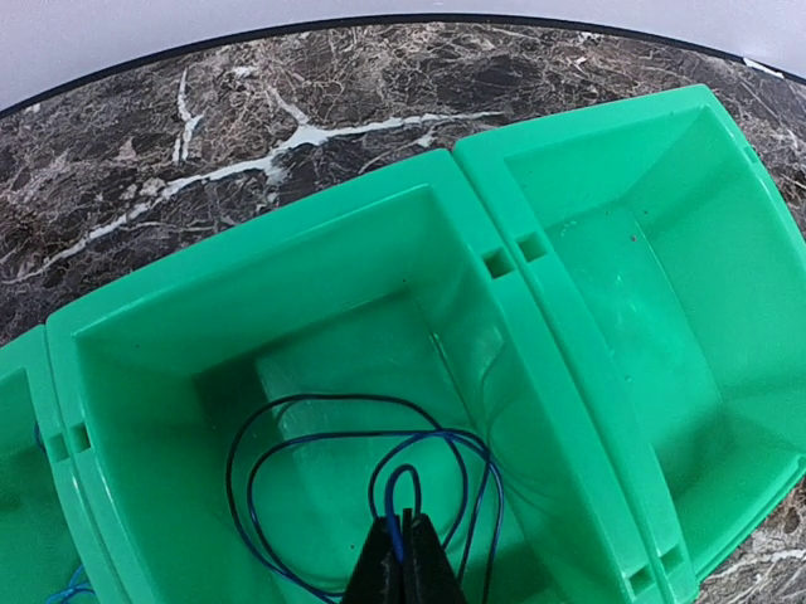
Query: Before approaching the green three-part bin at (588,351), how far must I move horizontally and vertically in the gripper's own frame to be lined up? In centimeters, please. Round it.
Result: Right 4 cm and up 4 cm.
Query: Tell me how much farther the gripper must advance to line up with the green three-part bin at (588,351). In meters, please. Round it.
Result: 0.02 m.
